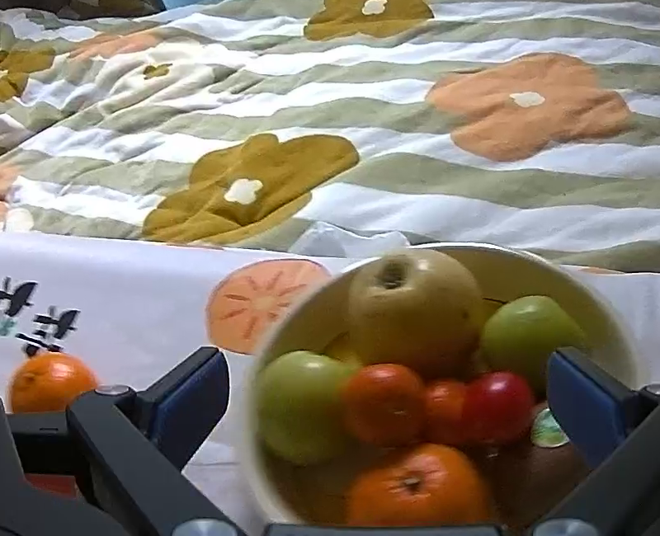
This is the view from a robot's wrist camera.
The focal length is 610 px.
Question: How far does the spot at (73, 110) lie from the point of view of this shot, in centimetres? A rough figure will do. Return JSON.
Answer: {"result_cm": 114}

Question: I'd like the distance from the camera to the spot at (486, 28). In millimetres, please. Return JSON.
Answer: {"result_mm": 988}

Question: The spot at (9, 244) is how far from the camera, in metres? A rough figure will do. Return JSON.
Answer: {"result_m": 0.52}

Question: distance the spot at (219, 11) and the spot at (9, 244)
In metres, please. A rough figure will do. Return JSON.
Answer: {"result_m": 0.95}

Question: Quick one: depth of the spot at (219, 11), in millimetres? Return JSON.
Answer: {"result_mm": 1293}

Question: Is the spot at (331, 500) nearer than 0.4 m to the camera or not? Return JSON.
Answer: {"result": true}

